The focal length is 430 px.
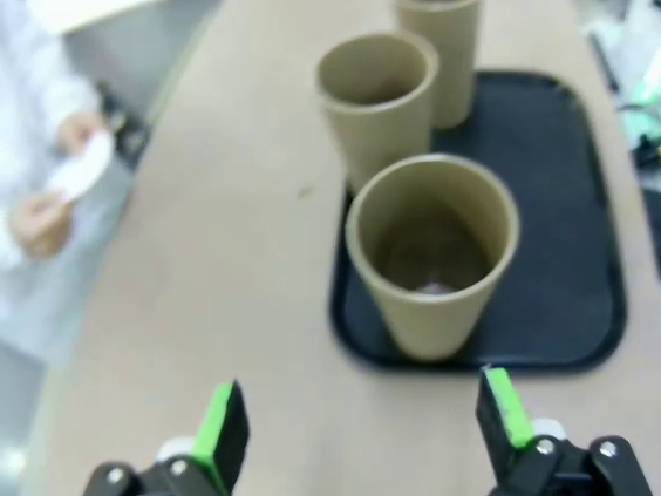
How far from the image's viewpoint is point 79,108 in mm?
481

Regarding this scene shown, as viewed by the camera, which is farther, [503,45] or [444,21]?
[503,45]

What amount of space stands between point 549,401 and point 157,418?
341mm

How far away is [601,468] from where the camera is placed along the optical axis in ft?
0.24

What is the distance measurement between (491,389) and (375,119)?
0.624 ft

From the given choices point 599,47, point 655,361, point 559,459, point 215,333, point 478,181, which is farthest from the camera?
point 599,47

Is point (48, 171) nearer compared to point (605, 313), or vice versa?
point (605, 313)

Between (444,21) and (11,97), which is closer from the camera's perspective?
(444,21)

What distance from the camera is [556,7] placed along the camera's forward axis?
51.0cm

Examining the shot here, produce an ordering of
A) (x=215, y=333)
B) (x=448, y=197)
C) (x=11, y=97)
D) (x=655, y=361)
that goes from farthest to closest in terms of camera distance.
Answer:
(x=11, y=97)
(x=215, y=333)
(x=655, y=361)
(x=448, y=197)

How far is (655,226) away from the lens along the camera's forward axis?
461 mm

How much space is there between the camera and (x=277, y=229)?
1.397ft

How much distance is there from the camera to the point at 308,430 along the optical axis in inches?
12.80

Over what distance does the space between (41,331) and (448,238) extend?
0.59 meters

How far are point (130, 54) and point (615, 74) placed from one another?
1.50 m

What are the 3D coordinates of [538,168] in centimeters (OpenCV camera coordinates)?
(21.0, -8.0, 39.2)

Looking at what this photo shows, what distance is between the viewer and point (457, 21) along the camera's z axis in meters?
0.31

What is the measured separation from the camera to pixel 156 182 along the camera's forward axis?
501mm

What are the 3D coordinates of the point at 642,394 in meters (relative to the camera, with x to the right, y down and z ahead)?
(0.259, 0.121, 0.272)

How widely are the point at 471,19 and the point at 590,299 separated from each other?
0.26 m

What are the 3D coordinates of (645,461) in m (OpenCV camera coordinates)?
(0.254, 0.172, 0.245)

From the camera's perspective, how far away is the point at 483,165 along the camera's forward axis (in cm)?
40.7

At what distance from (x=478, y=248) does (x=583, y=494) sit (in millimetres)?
210
